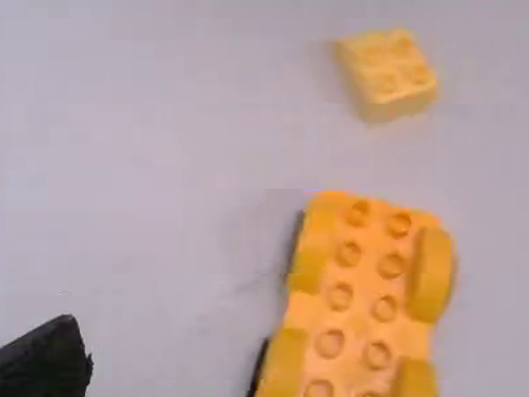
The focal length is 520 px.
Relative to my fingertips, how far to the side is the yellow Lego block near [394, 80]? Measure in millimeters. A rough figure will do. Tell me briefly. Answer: 26 millimetres right, roughly.
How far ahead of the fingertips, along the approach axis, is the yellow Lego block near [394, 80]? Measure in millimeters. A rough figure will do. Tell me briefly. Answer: Around 152 millimetres forward.
